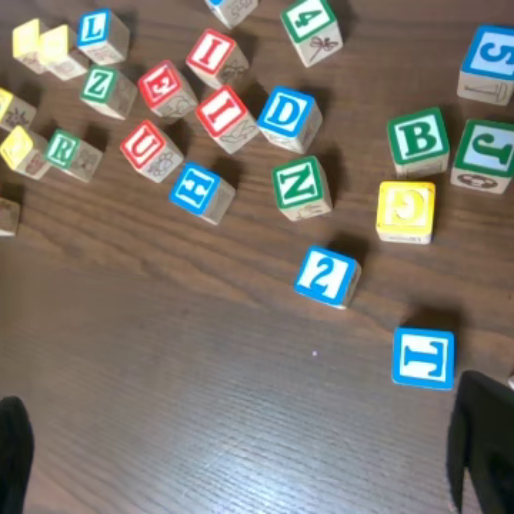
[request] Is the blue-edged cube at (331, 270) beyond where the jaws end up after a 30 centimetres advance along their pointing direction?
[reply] nope
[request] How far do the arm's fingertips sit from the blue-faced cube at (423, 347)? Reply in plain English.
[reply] From the fingertips, the distance to the blue-faced cube at (423, 347) comes to 18.6 centimetres.
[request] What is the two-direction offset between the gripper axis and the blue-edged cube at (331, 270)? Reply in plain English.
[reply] The in-plane displacement from the gripper axis to the blue-edged cube at (331, 270) amounts to 6.1 centimetres to the right and 5.1 centimetres down.
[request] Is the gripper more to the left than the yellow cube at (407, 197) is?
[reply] yep
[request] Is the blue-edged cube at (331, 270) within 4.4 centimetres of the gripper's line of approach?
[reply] nope
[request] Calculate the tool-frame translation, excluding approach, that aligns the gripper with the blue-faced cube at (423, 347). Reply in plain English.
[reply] The alignment correction needed for the blue-faced cube at (423, 347) in the gripper's own frame is 10.4 centimetres to the right and 7.7 centimetres down.
